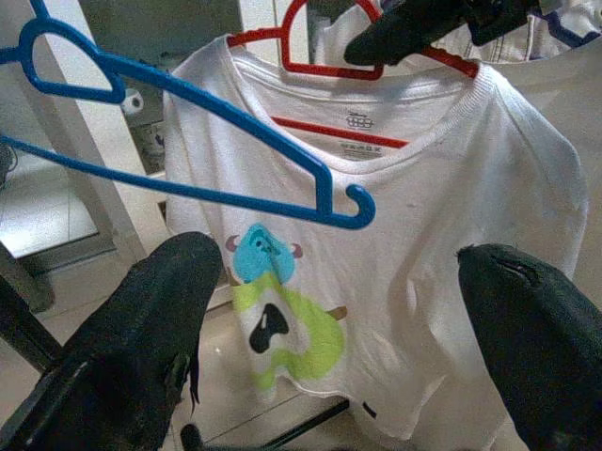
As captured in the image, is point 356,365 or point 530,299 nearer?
point 530,299

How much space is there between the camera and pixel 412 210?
0.331 metres

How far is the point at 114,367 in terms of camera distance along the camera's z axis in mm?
61

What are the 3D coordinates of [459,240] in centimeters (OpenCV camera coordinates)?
(12.7, 1.1, 31.3)

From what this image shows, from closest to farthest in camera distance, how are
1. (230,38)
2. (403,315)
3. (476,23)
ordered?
(476,23), (230,38), (403,315)

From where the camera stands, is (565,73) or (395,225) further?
(395,225)

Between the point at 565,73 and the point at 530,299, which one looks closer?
the point at 530,299

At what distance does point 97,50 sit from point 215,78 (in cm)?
13.3

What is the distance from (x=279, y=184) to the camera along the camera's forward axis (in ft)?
1.196

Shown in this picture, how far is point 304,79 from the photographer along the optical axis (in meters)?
0.311

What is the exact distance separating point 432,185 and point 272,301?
0.291m

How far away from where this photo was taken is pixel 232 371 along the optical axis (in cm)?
93.9

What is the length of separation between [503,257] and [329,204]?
117mm

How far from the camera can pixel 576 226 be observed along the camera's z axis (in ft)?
0.856

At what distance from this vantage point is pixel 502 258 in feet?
0.282

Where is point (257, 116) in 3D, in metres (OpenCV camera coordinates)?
(-0.039, -0.092, 0.316)

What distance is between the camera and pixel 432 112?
280 millimetres

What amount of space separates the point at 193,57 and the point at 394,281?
28.4 centimetres

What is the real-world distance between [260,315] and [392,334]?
182 millimetres

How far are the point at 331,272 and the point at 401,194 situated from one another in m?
0.162

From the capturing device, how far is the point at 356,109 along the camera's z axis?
12.05 inches

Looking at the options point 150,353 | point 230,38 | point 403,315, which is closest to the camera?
point 150,353

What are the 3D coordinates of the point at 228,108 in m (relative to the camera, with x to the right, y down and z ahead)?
(-0.035, -0.055, 0.176)
